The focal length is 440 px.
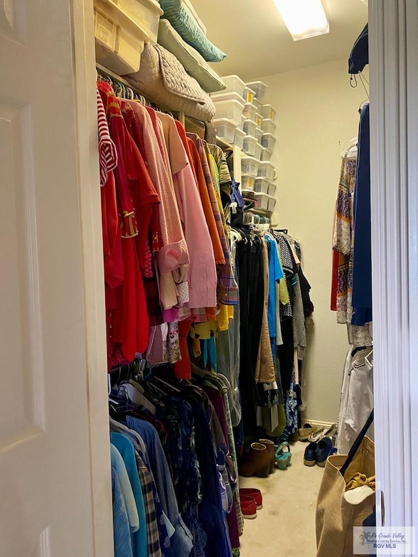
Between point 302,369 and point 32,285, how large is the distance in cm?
301

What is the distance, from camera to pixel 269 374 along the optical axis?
8.98 ft

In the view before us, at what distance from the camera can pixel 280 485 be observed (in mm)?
2684

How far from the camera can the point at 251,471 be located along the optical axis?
109 inches

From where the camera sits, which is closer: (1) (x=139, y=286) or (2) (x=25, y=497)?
(2) (x=25, y=497)

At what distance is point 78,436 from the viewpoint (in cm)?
93

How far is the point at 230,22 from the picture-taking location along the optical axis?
9.02 ft

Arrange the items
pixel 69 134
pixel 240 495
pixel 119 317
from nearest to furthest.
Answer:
pixel 69 134 < pixel 119 317 < pixel 240 495

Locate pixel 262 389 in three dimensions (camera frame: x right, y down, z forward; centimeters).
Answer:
(35, 73, 286)

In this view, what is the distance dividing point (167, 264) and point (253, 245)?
1.49 m

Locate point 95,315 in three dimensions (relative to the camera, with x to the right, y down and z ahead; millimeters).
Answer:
(-270, 87, 1041)

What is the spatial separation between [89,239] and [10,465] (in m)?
0.49

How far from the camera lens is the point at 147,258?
1.34 metres

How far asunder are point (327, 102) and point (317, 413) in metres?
2.44

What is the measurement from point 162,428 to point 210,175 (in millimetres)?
982

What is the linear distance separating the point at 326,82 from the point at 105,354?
309 cm

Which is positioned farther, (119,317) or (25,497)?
(119,317)

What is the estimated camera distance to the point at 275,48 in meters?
3.12

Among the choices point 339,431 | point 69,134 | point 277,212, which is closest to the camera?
point 69,134

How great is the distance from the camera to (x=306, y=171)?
11.5ft

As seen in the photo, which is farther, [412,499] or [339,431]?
[339,431]

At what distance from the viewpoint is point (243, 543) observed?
2.13 meters

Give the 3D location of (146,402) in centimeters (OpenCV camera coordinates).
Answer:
(-23, 47, 164)
